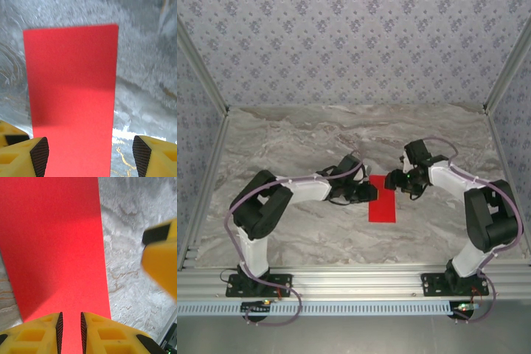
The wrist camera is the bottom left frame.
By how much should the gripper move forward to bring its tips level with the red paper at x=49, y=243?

3.2 cm

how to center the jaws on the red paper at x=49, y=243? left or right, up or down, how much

1.6 cm to the left, then 4.1 cm up

